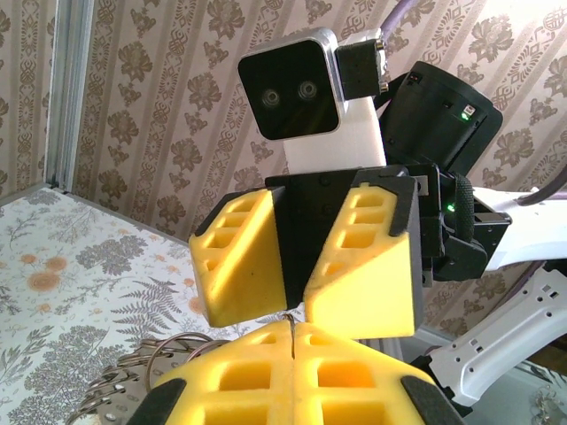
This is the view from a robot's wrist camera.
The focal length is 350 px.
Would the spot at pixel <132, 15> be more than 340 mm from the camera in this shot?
yes
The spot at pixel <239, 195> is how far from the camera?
162 mm
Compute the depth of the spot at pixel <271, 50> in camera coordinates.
149 mm
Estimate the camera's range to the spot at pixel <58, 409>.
386 mm
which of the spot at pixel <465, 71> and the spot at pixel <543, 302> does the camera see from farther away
the spot at pixel <465, 71>
